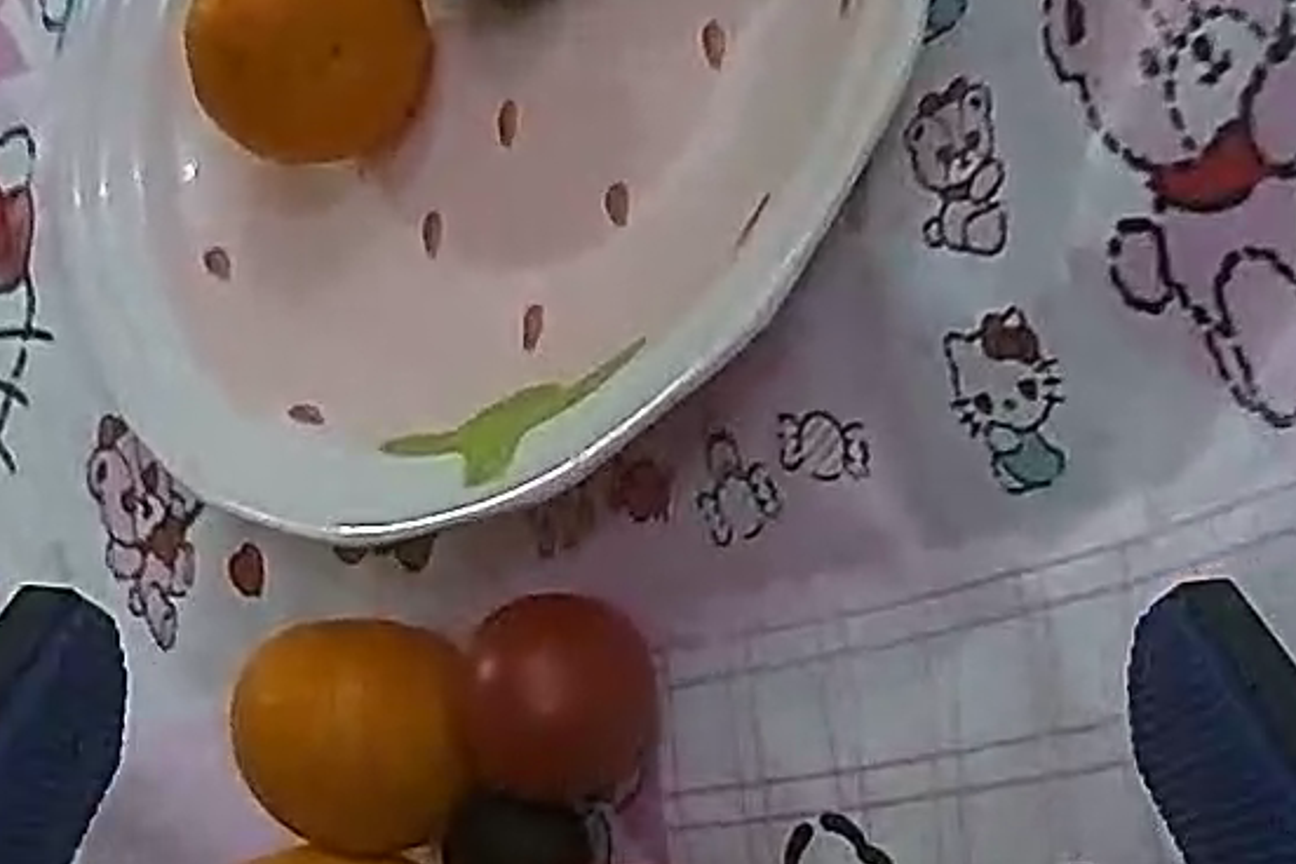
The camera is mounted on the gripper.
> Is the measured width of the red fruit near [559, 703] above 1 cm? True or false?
True
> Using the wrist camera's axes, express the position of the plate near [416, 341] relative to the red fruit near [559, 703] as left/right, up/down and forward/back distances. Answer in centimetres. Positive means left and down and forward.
2.7, -5.0, 4.9
